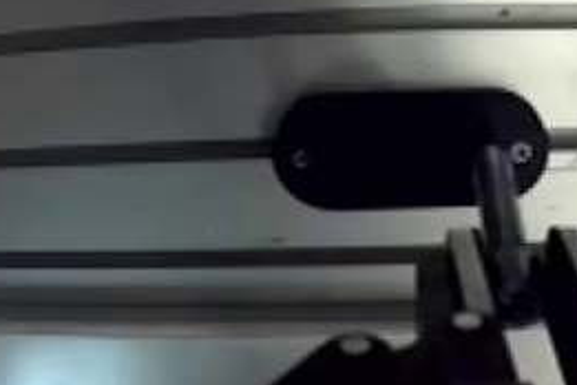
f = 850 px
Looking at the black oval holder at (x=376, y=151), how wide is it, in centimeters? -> 4.2 centimeters
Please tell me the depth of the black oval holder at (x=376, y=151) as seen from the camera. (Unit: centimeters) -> 30.6 centimeters
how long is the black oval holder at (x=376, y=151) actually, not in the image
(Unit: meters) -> 0.104 meters
